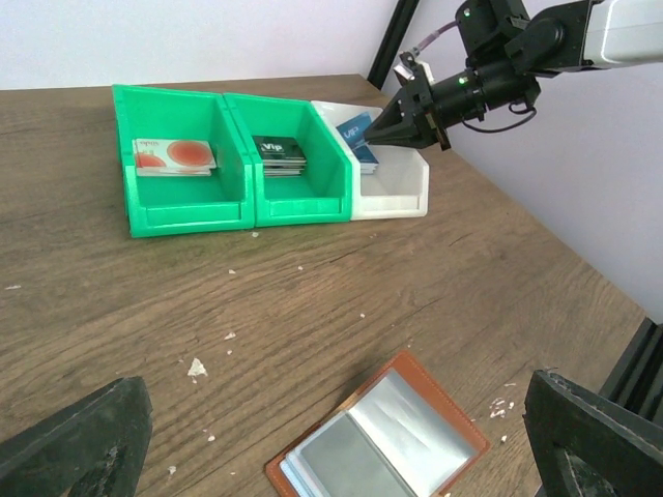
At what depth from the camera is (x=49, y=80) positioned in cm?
52.2

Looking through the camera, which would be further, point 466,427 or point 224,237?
point 224,237

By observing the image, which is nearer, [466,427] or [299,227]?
[466,427]

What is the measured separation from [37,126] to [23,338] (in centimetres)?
28.7

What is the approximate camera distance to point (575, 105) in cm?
65.4

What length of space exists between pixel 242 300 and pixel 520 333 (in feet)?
1.106

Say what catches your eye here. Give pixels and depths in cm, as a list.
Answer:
- thin blue credit card (355,133): 57.2 cm
- dark card (280,153): 54.4 cm

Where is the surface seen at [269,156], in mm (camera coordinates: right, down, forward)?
(-86, -125, 531)

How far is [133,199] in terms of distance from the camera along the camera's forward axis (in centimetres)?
37.0

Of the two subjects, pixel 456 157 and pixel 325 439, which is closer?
pixel 325 439

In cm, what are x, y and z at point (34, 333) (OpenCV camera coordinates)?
(-23.7, 6.5, 31.6)

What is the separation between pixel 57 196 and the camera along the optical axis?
0.412m

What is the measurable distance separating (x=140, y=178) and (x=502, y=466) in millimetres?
479

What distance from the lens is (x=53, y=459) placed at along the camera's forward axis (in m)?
0.064

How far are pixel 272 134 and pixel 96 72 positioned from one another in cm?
25.6

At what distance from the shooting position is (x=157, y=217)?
0.386 m

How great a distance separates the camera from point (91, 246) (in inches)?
15.18

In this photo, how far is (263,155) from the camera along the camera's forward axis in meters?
0.529
